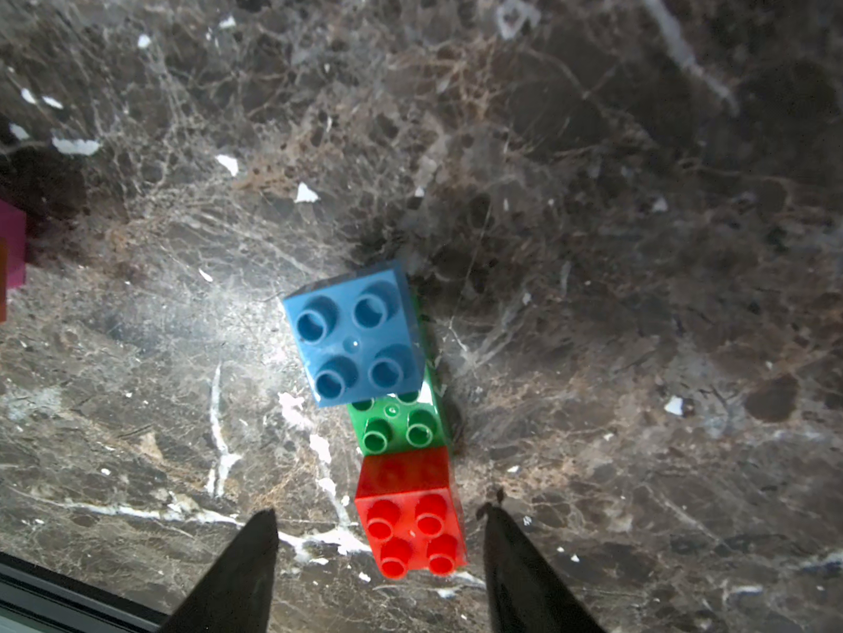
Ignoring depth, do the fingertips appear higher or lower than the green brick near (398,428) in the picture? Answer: Lower.
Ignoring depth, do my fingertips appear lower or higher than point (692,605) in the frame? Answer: Higher.
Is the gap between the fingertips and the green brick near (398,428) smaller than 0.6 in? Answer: No.
